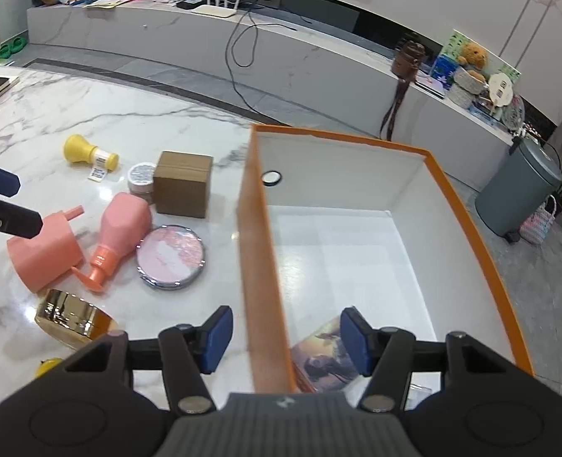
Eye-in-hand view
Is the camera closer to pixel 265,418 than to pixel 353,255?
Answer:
yes
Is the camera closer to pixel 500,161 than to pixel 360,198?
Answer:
no
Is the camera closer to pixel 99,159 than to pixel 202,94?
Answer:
yes
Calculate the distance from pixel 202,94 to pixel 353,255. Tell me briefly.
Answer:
The estimated distance from pixel 353,255 to pixel 202,94 is 1168 mm.
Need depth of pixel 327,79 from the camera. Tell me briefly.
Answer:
The distance between the lens and pixel 327,79 is 1210 mm.
